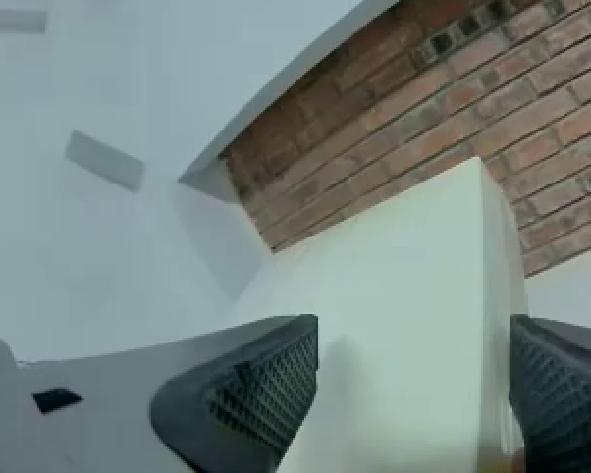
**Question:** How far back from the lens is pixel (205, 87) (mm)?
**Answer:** The camera is 710mm from pixel (205, 87).

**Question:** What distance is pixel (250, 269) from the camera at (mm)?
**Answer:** Its depth is about 978mm.

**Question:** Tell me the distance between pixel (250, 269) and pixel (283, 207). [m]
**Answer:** Close to 0.224m.

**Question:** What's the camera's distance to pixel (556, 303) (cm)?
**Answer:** Around 45.5cm.

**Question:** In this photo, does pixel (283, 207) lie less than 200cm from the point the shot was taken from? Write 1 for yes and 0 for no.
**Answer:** 1

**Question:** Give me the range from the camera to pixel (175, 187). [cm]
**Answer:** Roughly 92.1cm.

